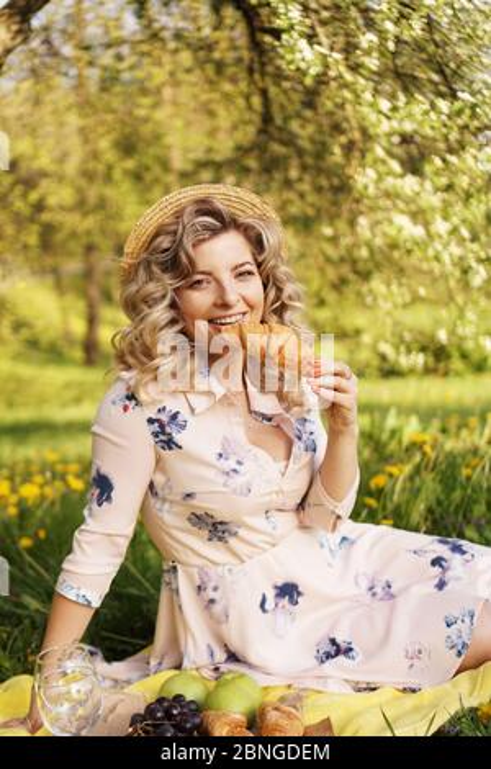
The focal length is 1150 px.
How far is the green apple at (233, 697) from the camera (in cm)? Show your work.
Edge pixels: (210, 690), (261, 702)
True span ~ 12.5 cm
Span in pixels = sqrt((261 - 210)**2 + (702 - 690)**2) = 52 px
Distance from the camera = focal length * true span / span in pixels = 1150 * 12.5 / 52 = 276.4 cm
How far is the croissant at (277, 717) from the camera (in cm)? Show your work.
Edge pixels: (257, 726), (304, 726)
True span ~ 10.8 cm
Span in pixels = 304 - 257 = 47 px
Distance from the camera = focal length * true span / span in pixels = 1150 * 10.8 / 47 = 264.3 cm
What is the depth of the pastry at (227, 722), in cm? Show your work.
Edge pixels: (202, 723), (248, 723)
True span ~ 10.2 cm
Span in pixels = 248 - 202 = 46 px
Distance from the camera = focal length * true span / span in pixels = 1150 * 10.2 / 46 = 255.0 cm
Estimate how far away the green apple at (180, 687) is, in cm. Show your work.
Edge pixels: (163, 682), (208, 692)
True span ~ 11.3 cm
Span in pixels = sqrt((208 - 163)**2 + (692 - 682)**2) = 46 px
Distance from the camera = focal length * true span / span in pixels = 1150 * 11.3 / 46 = 282.5 cm
